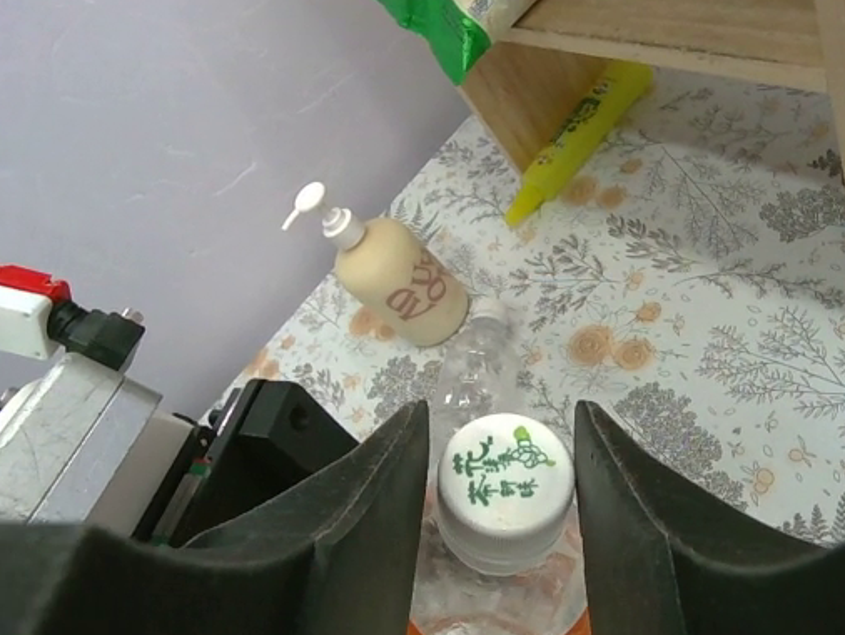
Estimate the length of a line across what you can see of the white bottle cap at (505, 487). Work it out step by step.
Real span ≈ 3.3 cm
Opposite edges: (505, 415), (505, 574)
Span in the image = 574 − 415 = 159 px
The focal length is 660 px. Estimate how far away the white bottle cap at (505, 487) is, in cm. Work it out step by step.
Distance = focal length × real span / span in the image = 660 × 3.3 / 159 = 13.7 cm
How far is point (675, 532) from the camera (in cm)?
7.6
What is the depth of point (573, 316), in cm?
57.2
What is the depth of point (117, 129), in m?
0.635
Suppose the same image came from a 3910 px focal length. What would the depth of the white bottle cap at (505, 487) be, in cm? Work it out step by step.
Distance = focal length × real span / span in the image = 3910 × 3.3 / 159 = 81.2 cm
